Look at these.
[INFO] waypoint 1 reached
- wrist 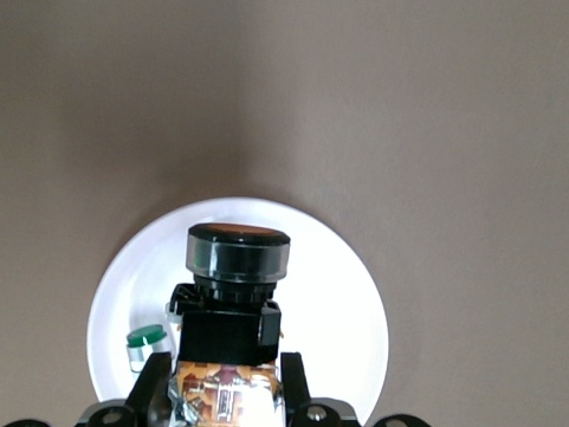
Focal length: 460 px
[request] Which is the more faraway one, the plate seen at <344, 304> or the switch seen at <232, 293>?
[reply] The plate is deeper.
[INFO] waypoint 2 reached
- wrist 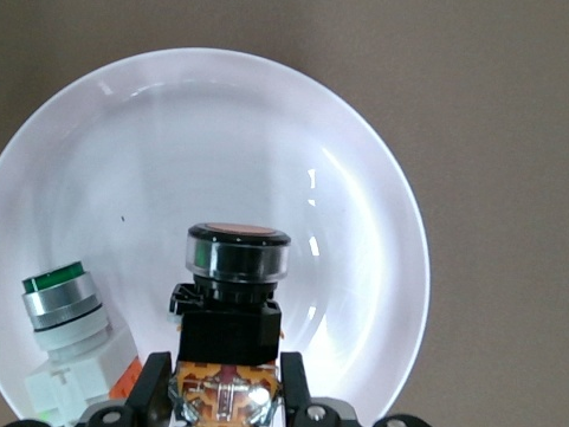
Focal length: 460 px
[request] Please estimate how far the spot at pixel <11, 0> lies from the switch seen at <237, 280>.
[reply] Just about 15.7 centimeters.
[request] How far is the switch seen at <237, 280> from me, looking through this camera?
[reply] Maybe 14.2 centimeters.
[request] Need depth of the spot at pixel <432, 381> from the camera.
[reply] I'd say 20.7 centimeters.
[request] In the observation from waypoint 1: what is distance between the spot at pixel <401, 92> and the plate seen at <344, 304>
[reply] Approximately 13.8 centimeters.
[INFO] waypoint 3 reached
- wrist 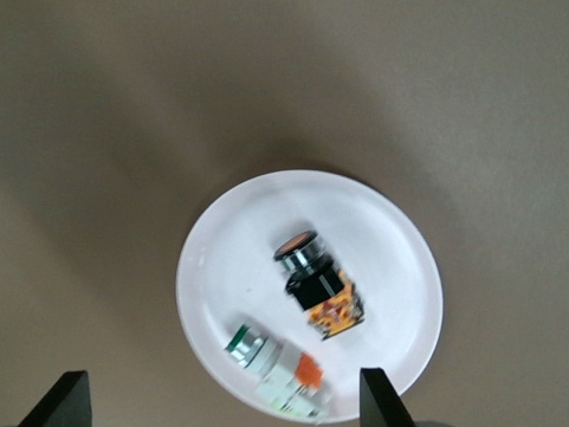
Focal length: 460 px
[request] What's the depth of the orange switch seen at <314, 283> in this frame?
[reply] The depth is 30.0 centimeters.
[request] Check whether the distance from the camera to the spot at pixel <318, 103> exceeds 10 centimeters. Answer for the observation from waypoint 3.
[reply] Yes
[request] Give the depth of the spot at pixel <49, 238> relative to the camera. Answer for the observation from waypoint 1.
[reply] I'd say 28.5 centimeters.
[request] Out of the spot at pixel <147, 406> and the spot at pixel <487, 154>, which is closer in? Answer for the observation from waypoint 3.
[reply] Looks like the spot at pixel <487, 154>.
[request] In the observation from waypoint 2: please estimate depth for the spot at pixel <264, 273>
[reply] About 14.4 centimeters.
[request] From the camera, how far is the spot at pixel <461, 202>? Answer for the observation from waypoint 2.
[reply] 20.1 centimeters or so.
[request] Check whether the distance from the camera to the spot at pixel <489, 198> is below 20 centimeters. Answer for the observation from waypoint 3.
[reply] No
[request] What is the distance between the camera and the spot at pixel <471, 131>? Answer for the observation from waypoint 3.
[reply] I'd estimate 29.4 centimeters.
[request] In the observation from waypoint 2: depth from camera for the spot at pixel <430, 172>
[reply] About 19.9 centimeters from the camera.
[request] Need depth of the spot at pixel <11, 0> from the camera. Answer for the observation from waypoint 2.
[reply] Roughly 18.5 centimeters.
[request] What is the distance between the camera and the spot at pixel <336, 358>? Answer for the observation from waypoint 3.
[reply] Maybe 33.8 centimeters.
